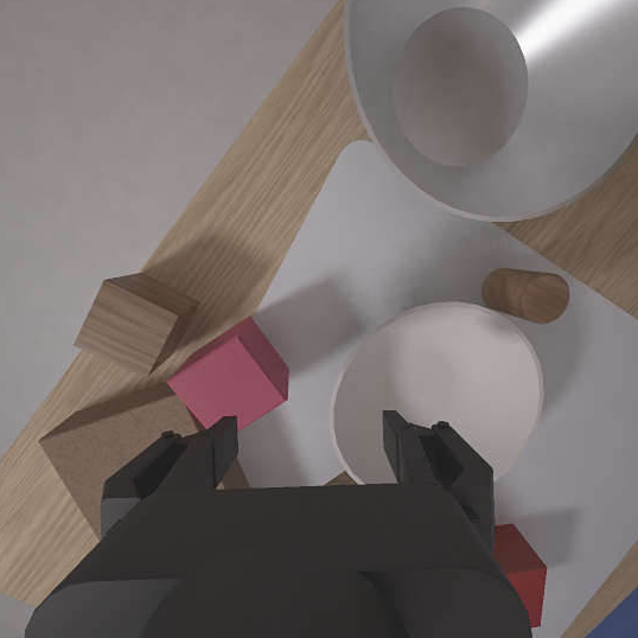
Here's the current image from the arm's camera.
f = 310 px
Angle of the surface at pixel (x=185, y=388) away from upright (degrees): 90 degrees
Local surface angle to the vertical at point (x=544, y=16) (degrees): 38 degrees
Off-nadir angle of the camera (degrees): 15 degrees
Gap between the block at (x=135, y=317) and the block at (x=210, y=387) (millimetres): 11 millimeters
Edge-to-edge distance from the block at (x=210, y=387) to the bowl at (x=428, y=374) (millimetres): 27 millimeters
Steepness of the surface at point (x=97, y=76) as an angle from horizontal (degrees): 0 degrees
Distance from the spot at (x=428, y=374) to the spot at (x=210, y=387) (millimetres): 160 millimeters
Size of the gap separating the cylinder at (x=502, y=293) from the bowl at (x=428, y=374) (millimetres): 8 millimeters
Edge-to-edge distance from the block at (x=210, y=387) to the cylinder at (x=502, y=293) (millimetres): 157 millimeters
